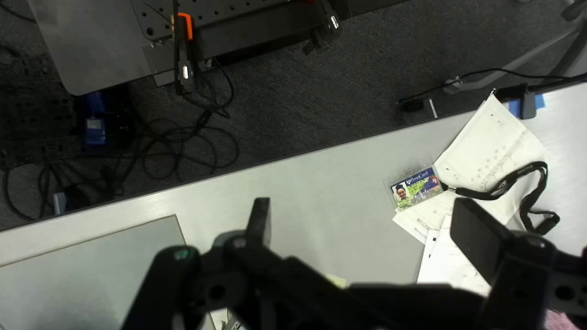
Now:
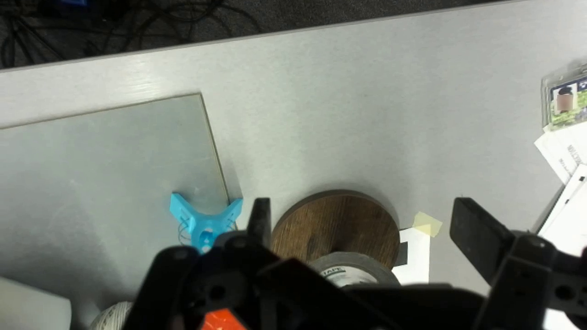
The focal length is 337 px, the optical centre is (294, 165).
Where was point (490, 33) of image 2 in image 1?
[341, 161]
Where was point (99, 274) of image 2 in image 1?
out of view
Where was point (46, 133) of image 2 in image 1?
[86, 248]
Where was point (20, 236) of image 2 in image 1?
[66, 316]
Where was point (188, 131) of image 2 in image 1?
[169, 237]
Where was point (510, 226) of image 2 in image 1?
[398, 277]
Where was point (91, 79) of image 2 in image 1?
[113, 215]
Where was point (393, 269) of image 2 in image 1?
hidden
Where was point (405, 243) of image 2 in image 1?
hidden
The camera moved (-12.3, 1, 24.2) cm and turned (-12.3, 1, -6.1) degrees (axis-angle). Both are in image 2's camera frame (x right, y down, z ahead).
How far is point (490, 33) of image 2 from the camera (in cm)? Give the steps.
Same point in image 1: (341, 161)
Lens distortion: small
Without the rotation = (341, 161) rotated by (12.3, -1, 6.1) degrees = (340, 92)
Parallax in x = 340 - 490 = -150 px
Pixels from centre = 340 - 294 = 46 px
Depth = (focal length * move right - pixels from centre * move ahead) / parallax = (337 * (-12.3) - 46 * 24.2) / (-150) = (-4145.1 - 1113.2) / (-150) = -5258.3 / (-150) = 35.1 cm
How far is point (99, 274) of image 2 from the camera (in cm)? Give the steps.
Same point in image 1: out of view, so can't triangulate
Depth ~ 40.2 cm
